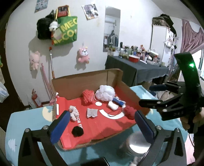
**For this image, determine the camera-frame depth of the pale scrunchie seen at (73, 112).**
approximately 28.4 centimetres

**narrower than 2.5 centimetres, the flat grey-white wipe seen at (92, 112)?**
no

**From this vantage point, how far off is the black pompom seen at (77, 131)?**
approximately 22.3 centimetres

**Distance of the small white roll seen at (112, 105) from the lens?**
approximately 34.8 centimetres

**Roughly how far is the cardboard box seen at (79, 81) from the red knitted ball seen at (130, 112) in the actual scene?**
approximately 26.7 centimetres

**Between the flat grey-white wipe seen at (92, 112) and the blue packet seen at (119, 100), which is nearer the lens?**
the flat grey-white wipe

